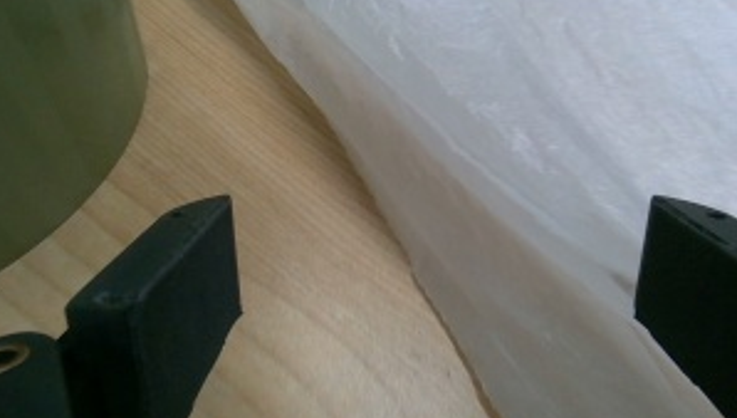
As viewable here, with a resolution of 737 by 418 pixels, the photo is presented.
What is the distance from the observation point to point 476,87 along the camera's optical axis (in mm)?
190

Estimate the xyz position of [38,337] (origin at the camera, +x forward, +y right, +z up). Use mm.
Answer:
(66, -40, -15)

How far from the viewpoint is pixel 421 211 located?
0.159 m

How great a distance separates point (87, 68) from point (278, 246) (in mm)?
68

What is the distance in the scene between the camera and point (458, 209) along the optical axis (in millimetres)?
161

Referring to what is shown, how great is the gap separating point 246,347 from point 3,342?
7.3 centimetres

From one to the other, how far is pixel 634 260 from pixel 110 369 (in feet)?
0.452

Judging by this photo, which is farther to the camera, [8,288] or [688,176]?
[688,176]

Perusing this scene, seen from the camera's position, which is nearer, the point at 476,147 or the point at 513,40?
the point at 476,147

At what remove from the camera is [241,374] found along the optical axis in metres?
0.132

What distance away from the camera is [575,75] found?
0.196m

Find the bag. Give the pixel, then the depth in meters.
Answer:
(609, 110), 0.187 meters

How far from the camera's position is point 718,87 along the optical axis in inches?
7.74

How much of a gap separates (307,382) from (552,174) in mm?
98

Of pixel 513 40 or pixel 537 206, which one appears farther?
pixel 513 40

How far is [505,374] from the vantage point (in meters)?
0.133

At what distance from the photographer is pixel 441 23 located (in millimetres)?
209

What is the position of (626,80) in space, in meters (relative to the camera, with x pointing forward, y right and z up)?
(0.196, 0.097, 0.048)
